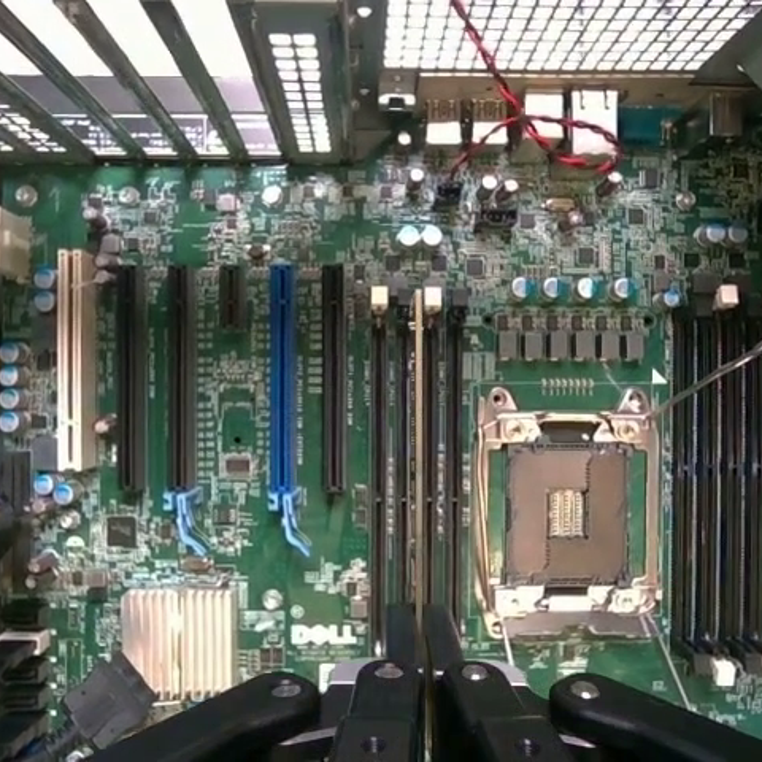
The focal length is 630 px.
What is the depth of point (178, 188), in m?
0.257
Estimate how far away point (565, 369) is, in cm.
25.9
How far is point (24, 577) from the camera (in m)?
0.253
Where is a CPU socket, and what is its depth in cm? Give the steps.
Position in the image: (564, 510)
Endpoints: (566, 413), (566, 631)
Apparent size = 631 − 413 = 218 px
Actual size ≈ 8.8 cm
Distance from the camera = focal length × actual size / apparent size = 630 × 8.8 / 218 = 25.4 cm
